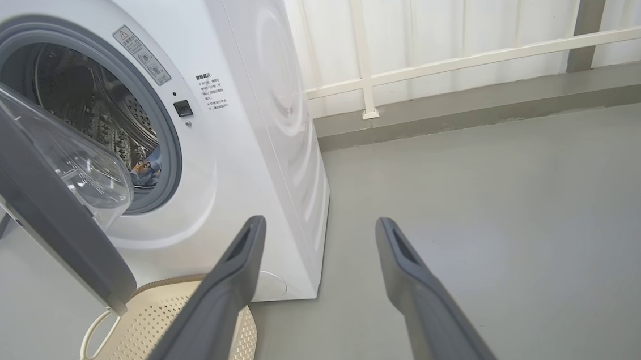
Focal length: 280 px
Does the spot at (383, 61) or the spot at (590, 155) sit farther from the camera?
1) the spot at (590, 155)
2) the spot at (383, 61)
2
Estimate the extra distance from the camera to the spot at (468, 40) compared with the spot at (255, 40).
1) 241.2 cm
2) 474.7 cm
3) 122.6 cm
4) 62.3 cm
4
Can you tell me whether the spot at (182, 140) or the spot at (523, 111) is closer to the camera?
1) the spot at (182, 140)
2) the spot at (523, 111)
1
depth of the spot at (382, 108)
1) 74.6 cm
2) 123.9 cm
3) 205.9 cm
2
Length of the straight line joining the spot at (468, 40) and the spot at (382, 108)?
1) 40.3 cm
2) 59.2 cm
1
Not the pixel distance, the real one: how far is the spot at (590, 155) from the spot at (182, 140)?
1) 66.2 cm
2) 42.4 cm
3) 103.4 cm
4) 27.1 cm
3
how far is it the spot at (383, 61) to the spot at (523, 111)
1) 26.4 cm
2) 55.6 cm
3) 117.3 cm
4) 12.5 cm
2
